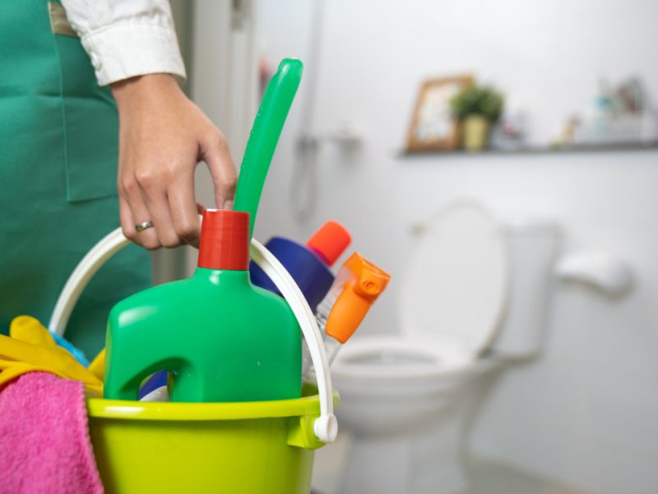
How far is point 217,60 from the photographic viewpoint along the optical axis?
1070 mm

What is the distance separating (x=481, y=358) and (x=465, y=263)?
10.1 inches

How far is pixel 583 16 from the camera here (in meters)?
1.66

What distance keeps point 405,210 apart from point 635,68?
0.76 m

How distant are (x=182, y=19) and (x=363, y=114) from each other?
1.17 meters

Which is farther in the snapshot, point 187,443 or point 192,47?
point 192,47

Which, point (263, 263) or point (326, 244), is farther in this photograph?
point (326, 244)

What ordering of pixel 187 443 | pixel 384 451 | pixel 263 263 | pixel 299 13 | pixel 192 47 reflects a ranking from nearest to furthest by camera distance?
pixel 187 443, pixel 263 263, pixel 192 47, pixel 384 451, pixel 299 13

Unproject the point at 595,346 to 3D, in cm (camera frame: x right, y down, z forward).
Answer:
(69, 26, 164)

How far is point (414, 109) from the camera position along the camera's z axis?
79.1 inches

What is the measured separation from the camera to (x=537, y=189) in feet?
5.65

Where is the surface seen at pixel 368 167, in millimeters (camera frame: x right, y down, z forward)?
(134, -273, 2166)

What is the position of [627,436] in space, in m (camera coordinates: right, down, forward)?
(0.76, 0.48, 1.60)

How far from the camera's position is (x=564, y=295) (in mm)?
1688

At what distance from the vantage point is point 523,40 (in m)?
1.77

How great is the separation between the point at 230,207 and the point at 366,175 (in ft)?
5.63

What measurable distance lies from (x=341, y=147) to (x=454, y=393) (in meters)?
1.04

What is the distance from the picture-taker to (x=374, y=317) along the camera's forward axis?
216 centimetres

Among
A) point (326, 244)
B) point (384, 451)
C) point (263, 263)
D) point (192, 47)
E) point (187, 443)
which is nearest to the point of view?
point (187, 443)

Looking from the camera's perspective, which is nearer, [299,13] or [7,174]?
[7,174]

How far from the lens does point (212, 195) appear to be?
1015 millimetres

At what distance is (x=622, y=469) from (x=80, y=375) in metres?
1.56

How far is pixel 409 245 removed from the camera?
2029 mm
